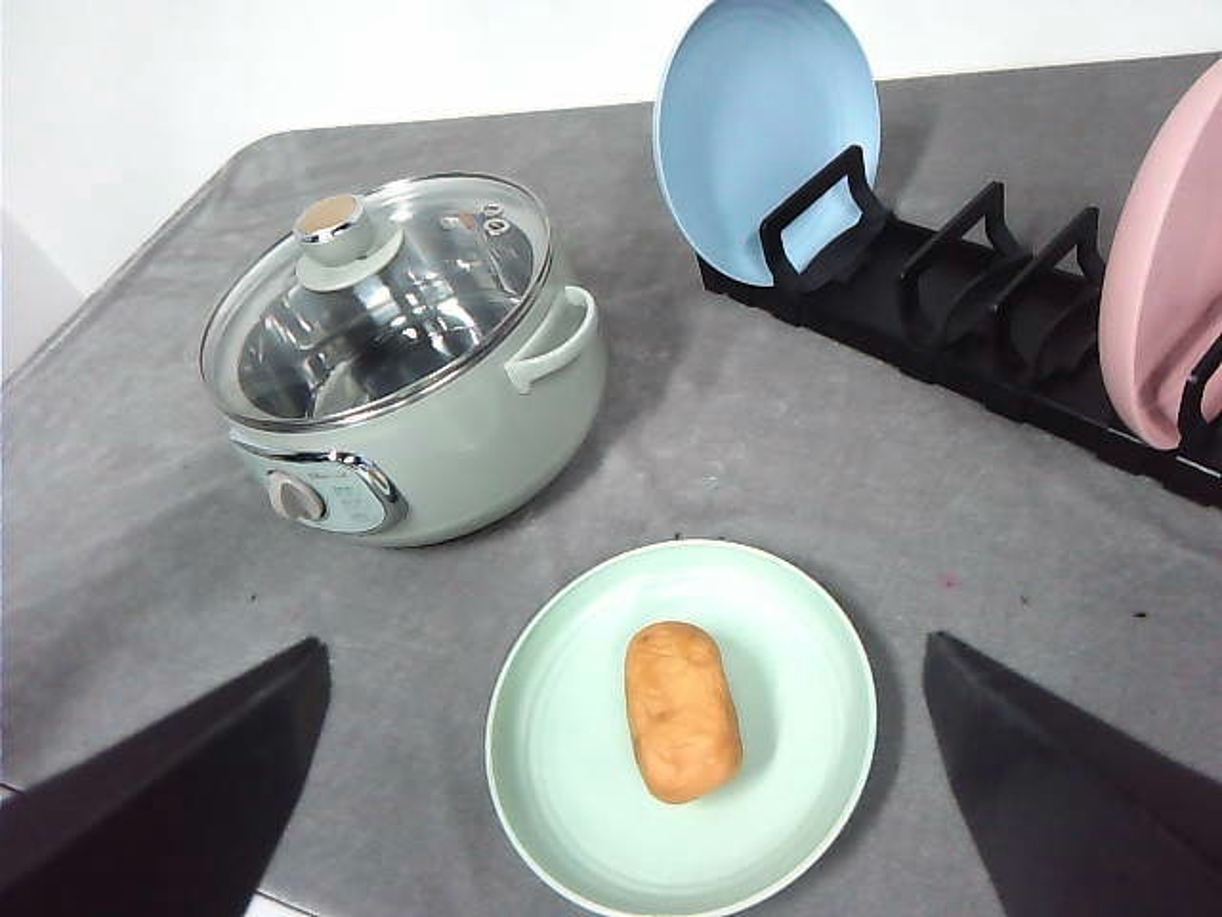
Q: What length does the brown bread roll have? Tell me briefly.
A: 8.5 centimeters or so.
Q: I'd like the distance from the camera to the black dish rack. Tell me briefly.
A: Approximately 56.4 centimeters.
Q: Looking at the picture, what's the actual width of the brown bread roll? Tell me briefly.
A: 5.0 centimeters
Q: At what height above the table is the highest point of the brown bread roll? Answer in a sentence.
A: Its top is 5.4 centimeters up.
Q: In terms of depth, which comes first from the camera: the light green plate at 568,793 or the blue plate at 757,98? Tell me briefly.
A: The light green plate, it seems.
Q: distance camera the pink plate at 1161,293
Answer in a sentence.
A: That's 40.3 centimeters.
